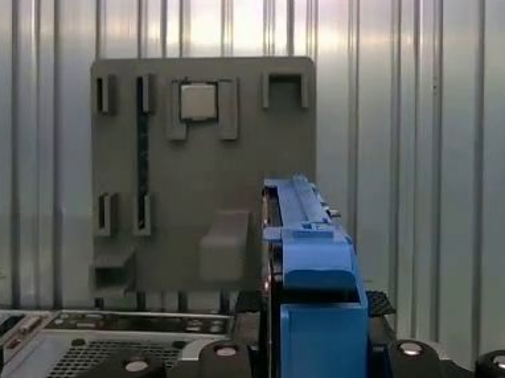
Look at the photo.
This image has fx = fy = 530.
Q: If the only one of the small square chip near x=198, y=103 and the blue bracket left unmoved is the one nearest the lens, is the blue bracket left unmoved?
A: yes
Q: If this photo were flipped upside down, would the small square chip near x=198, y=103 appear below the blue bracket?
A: yes
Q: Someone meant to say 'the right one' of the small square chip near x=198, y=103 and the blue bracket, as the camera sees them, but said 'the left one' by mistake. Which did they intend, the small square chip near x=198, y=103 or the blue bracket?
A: the blue bracket
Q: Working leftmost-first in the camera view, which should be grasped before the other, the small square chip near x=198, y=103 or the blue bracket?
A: the small square chip
